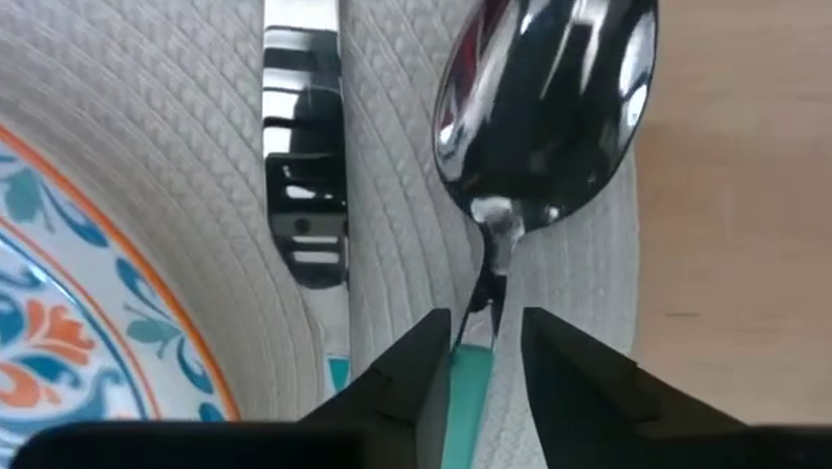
[request] Check whether the knife at (300, 131) lies right of the TCP. True or false?
[reply] false
[request] Determine the lateral and vertical displacement of the end effector required to align it with the teal handle at (467, 387) in the gripper's frame. (Unit: cm) Leave out the unit. Use signs: + is right and up.
[reply] (-0.4, -1.6)
[request] L/R offset to the teal-handled spoon at (544, 87) from the tips? (Unit: cm) Leave out the unit. Use signs: + is right.
[reply] 0.8
[request] image from the wrist: is it up or down to get on the teal-handled spoon at (544, 87)
[reply] up
[request] Up or down in the image to point at the knife at (300, 131)?
[reply] up
